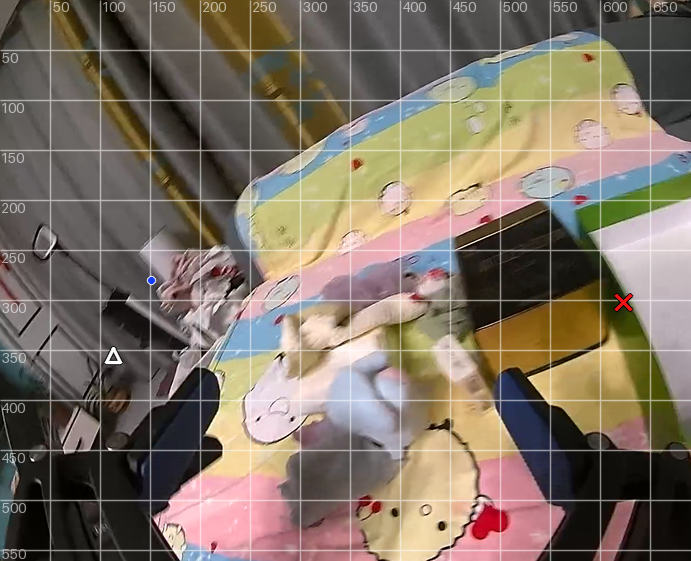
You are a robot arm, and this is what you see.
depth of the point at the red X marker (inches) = 8
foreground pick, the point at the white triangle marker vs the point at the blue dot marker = point at the blue dot marker
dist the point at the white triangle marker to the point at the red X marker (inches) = 100
